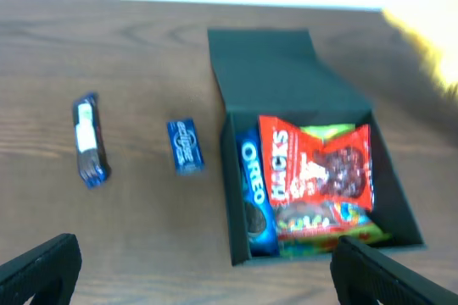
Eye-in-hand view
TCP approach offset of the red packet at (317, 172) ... 23 centimeters
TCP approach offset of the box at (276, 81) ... 35 centimeters
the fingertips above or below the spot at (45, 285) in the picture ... above
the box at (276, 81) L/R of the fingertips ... right
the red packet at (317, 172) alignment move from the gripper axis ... right 14 centimeters, then down 10 centimeters
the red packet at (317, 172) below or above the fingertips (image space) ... above
